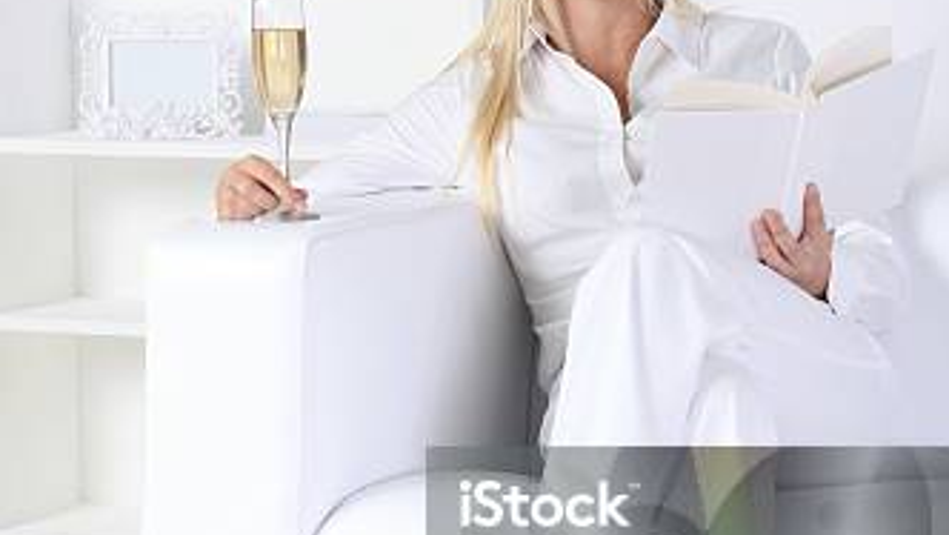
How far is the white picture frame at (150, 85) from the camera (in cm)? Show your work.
Edge pixels: (76, 78), (247, 78)
Actual size ≈ 26.5 cm
Apparent size = 247 - 76 = 171 px
Focal length ≈ 2500 px
Depth = focal length × actual size / apparent size = 2500 × 26.5 / 171 = 387.4 cm
